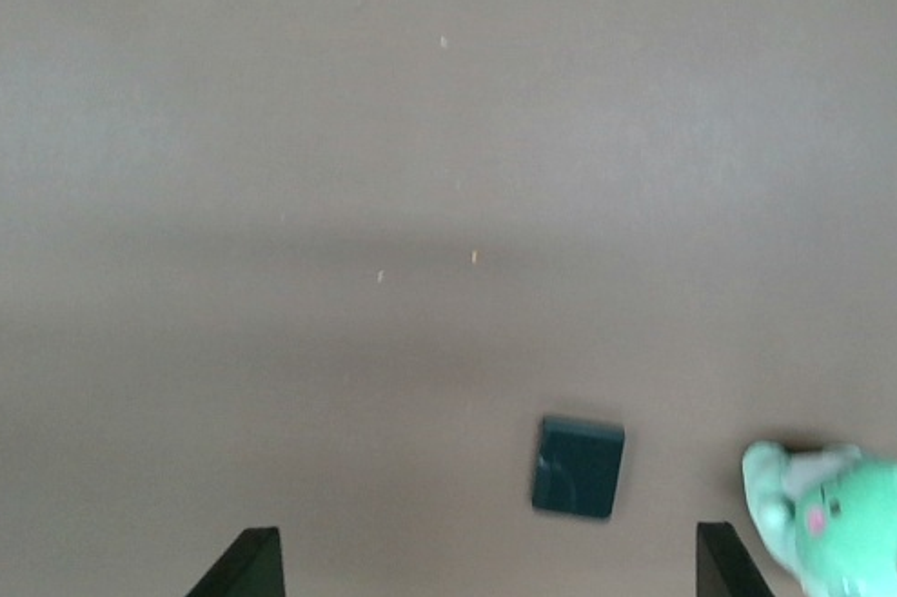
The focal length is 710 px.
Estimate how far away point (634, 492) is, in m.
0.62
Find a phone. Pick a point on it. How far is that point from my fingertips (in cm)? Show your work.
Where the fingertips would meet: at (490, 537), depth: about 16.4 cm
Phone: at (580, 467), depth: about 61.1 cm
Forward = object depth - fingertip depth = 61.1 - 16.4 = 44.7 cm
Right of the fingertips: about 4.9 cm
Down from the fingertips: about 10.1 cm
Total distance = sqrt(forward^2 + right^2 + down^2) = sqrt(44.7^2 + 4.9^2 + 10.1^2) = 46.1 cm
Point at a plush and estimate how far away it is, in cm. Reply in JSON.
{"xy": [854, 545], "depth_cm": 44.5}
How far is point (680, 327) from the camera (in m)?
0.60
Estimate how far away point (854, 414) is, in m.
0.60
